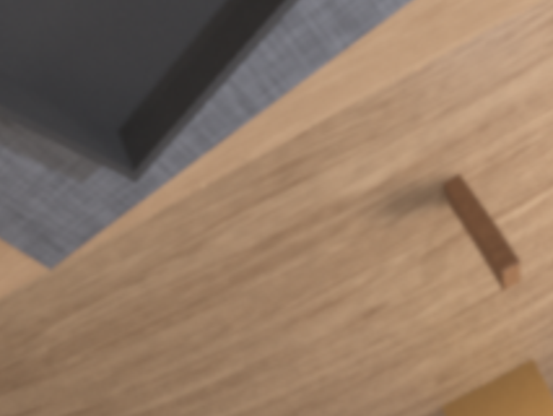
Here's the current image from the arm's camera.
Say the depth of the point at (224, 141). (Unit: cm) Approx. 44.5 centimetres.
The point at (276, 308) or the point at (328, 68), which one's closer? The point at (328, 68).
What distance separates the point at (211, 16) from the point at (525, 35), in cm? Approx. 136.7 centimetres.
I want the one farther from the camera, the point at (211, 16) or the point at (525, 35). The point at (525, 35).
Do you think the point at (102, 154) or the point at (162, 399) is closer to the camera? The point at (102, 154).
